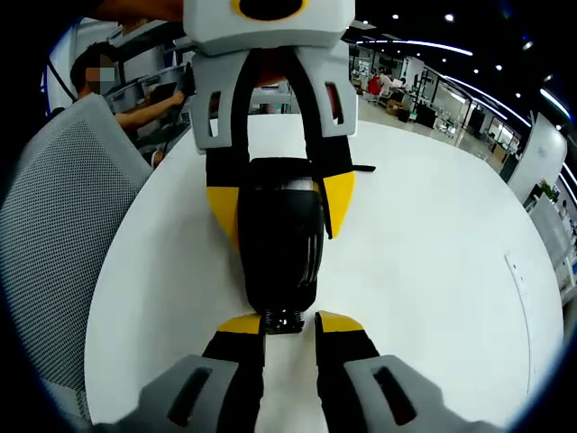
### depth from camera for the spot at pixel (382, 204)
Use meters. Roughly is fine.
About 0.20 meters

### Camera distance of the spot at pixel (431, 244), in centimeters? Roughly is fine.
About 17 centimeters

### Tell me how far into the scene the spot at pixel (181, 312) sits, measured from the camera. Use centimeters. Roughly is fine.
About 11 centimeters

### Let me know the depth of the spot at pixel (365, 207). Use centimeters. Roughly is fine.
About 20 centimeters

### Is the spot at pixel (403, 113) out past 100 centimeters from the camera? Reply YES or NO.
YES

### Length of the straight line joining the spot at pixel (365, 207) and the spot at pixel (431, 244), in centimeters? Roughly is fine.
About 9 centimeters

